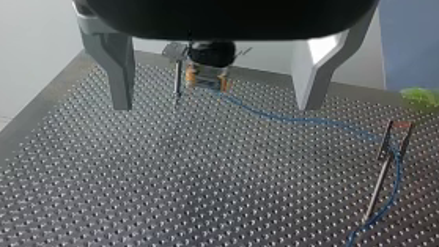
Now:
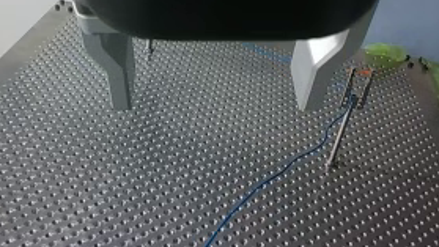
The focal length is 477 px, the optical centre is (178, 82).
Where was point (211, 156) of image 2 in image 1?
[240, 209]
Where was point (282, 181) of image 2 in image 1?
[316, 238]
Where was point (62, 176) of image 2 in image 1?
[86, 229]
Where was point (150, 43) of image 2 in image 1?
[178, 86]
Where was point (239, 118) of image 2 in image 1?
[270, 167]
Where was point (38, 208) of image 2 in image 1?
out of view
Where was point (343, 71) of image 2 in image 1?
[379, 117]
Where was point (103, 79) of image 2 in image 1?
[129, 123]
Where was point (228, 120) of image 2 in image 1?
[258, 169]
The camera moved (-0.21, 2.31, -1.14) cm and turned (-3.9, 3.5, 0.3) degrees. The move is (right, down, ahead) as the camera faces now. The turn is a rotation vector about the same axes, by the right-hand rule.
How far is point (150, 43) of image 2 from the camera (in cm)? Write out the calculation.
In image 1: (178, 86)
Lens distortion: small
Corrected for the turn = (178, 86) rotated by (3.9, -3.5, -0.3) degrees = (149, 54)
Disparity in y = 54 - 43 = 11 px
Pixels from centre = 54 - 82 = -28 px
Depth = (focal length * move down - pixels from centre * move ahead) / disparity = (477 * 2.31 - (-28) * (-1.14)) / 11 = (1101.87 - 31.92) / 11 = 1069.95 / 11 = 97.3 cm
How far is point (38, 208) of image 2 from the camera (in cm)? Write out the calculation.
In image 1: out of view, so can't triangulate
Depth: about 59.9 cm
